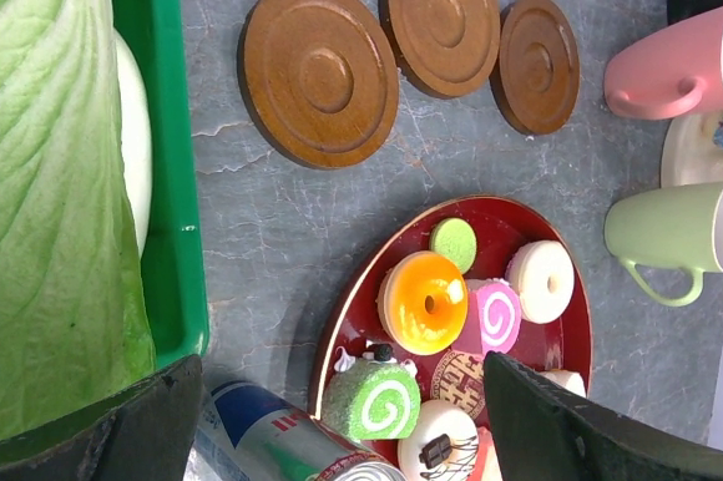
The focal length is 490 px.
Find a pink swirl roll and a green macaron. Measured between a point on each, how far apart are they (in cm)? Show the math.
Pink swirl roll: pixel (491, 329), depth ~ 35.9 cm
Green macaron: pixel (453, 239), depth ~ 36.4 cm
Offset across the image ~ 7.2 cm
Depth offset = 36.4 - 35.9 = 0.5 cm
Total distance = sqrt(offset across the image**2 + depth offset**2) = sqrt(7.2**2 + 0.5**2) = 7.2 cm
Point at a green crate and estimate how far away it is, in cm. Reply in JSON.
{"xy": [150, 25], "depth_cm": 19.4}
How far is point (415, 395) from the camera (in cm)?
32.4
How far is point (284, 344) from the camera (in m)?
0.309
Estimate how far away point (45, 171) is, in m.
0.118
